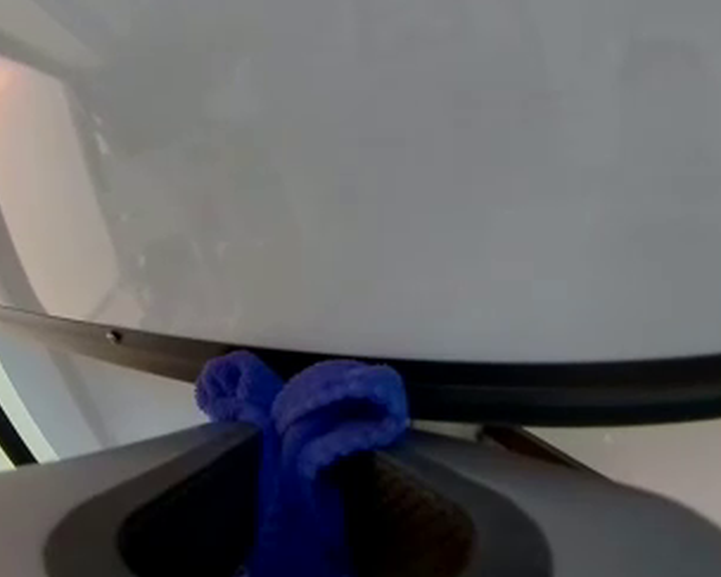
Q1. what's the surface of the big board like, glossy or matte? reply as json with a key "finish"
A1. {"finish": "glossy"}

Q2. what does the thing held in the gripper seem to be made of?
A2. soft, fuzzy fabric

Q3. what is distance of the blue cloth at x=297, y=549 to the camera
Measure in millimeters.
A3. 97 mm.

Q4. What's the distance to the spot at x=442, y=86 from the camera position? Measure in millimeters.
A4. 61 mm.

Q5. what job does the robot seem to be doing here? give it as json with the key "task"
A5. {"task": "wiping a whiteboard-like surface with a cloth"}

